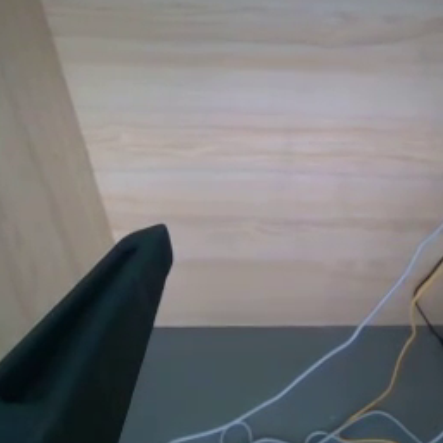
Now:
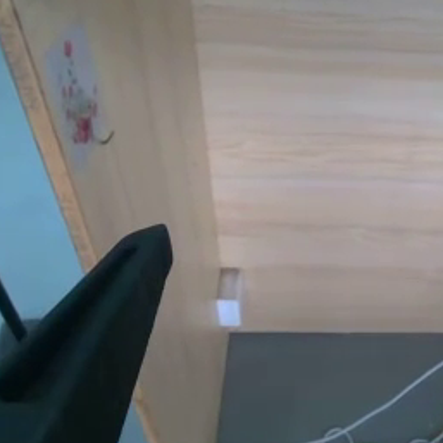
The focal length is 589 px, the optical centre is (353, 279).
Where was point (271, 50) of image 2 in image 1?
[127, 42]
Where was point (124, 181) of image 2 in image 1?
out of view
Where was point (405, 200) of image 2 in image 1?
[292, 192]
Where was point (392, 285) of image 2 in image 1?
[295, 278]
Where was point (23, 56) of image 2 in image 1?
out of view
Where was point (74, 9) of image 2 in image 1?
out of view
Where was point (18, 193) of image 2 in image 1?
out of view
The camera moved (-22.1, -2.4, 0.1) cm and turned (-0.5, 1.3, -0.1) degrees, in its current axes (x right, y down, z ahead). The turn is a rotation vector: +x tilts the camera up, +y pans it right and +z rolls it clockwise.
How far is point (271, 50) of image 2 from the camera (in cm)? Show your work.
Match in image 1: (127, 42)
Lens distortion: small
With the camera's turn undone = (127, 42) rotated by (0.5, -1.3, 0.1) degrees = (111, 33)
Disparity in x = 111 - 271 = -160 px
Pixels from centre = 111 - 353 = -242 px
Depth = (focal length * move right - pixels from centre * move ahead) / disparity = (589 * (-22.1) - (-242) * 0.1) / (-160) = (-13016.9 - (-24.2)) / (-160) = -12992.7 / (-160) = 81.2 cm
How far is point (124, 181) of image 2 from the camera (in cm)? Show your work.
Match in image 1: out of view, so can't triangulate
Depth by eye ≈ 48.7 cm
